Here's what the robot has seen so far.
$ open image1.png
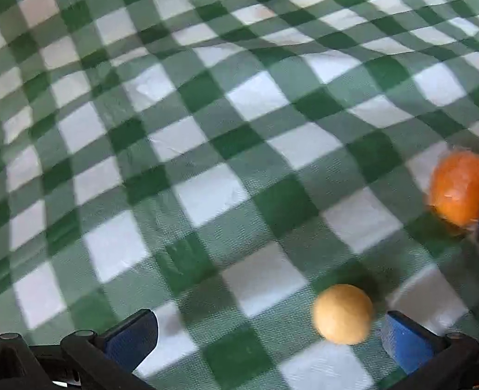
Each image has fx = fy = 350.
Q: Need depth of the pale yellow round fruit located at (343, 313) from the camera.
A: around 131 mm
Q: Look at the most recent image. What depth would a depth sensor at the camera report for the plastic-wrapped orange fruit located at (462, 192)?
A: around 146 mm
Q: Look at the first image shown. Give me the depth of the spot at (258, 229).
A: around 176 mm
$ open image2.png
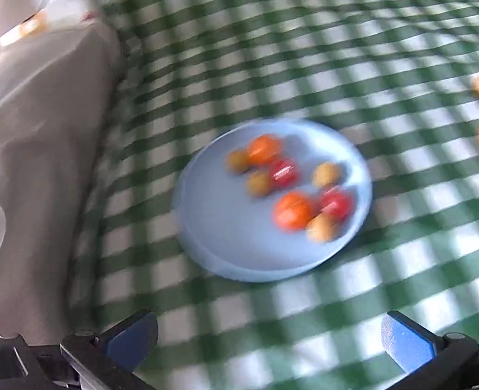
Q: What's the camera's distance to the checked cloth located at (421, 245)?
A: around 298 mm
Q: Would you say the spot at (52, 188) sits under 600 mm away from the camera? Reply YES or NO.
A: YES
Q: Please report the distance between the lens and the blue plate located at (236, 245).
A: around 338 mm
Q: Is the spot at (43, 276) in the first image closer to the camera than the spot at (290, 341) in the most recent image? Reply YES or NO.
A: YES
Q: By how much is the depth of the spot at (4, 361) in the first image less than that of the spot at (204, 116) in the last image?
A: 400 mm
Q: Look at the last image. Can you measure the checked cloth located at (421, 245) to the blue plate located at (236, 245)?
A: around 184 mm
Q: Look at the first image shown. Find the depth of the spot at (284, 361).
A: around 139 mm
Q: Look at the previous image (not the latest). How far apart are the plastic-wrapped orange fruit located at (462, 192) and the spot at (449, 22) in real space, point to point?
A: around 225 mm
